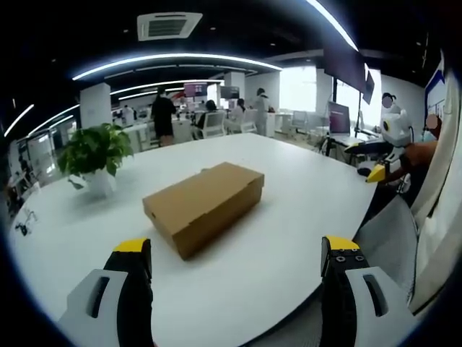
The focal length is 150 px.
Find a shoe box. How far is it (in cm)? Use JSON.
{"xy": [204, 204], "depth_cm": 30.9}
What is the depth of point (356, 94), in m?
3.045
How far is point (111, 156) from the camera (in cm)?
43.5
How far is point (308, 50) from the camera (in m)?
2.907
